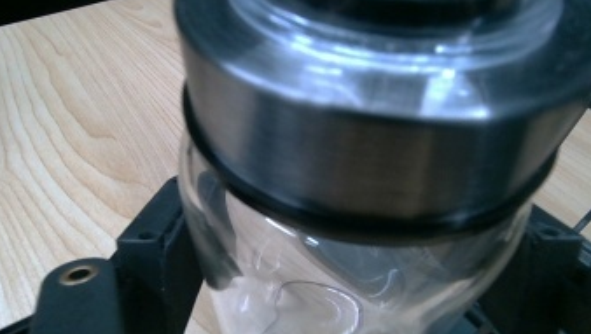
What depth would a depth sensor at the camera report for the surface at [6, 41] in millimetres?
349
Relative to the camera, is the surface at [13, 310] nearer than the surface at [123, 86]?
Yes
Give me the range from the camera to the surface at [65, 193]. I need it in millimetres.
230
